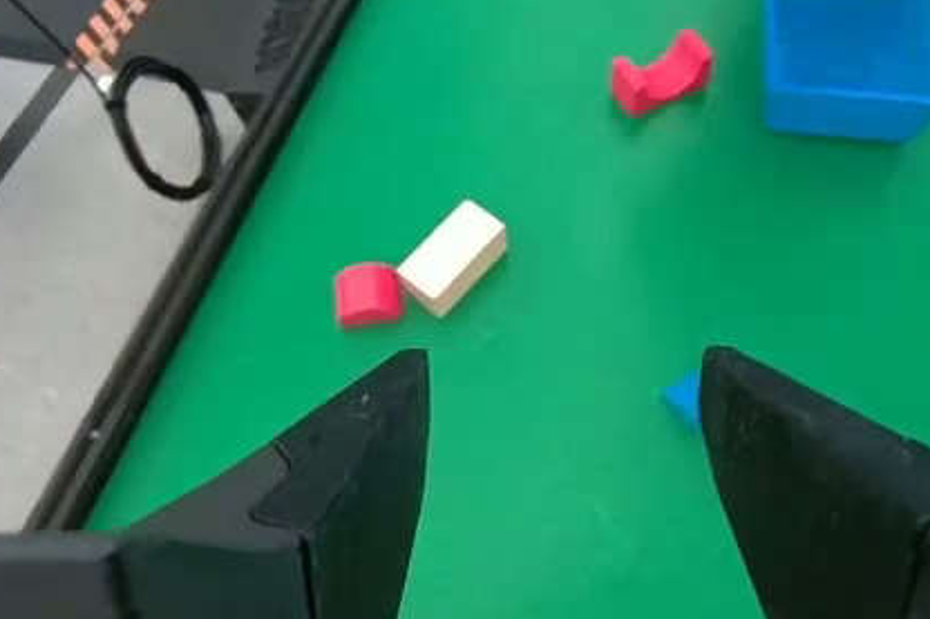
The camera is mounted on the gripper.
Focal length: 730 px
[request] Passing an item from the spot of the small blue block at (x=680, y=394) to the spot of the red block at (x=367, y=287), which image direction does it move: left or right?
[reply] Left
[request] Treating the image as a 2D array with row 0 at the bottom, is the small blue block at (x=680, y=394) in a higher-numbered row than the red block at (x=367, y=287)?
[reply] No
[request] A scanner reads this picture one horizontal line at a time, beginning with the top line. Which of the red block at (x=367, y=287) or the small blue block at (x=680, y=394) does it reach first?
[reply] The red block
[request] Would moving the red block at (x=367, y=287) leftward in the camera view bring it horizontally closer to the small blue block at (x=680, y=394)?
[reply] No
